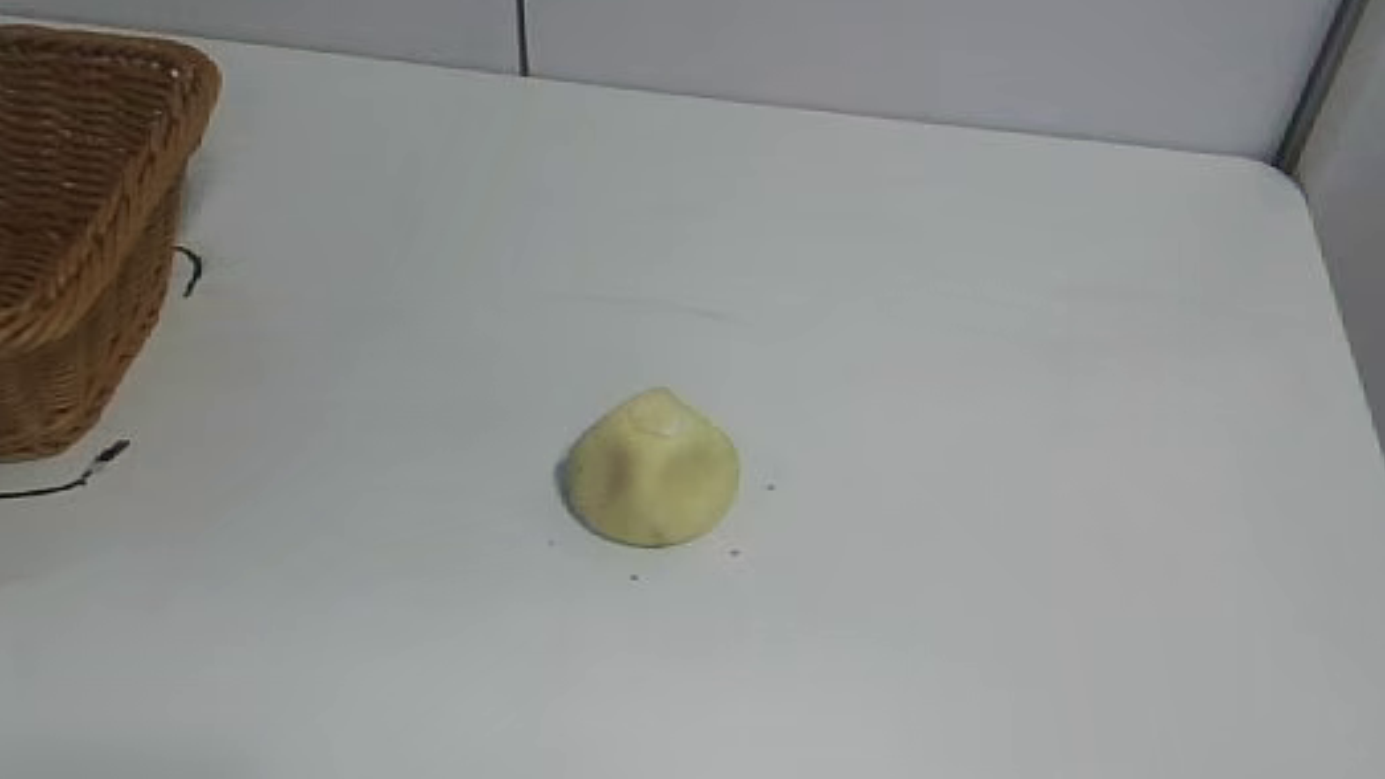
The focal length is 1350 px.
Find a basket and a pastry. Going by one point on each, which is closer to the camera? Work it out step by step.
Basket: at (11, 218), depth: about 57.9 cm
Pastry: at (652, 467), depth: about 45.7 cm
Comparison: 45.7 < 57.9
Closer to the camera: pastry
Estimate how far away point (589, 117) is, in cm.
67.4
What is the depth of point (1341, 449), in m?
0.53
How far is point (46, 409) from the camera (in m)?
0.47
